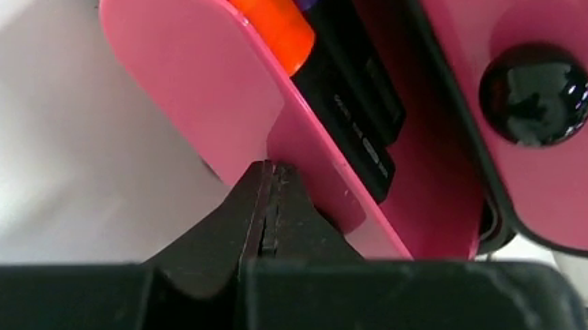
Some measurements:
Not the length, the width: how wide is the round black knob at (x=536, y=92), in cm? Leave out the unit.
2.9
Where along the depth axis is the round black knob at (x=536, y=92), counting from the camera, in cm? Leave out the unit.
14.6
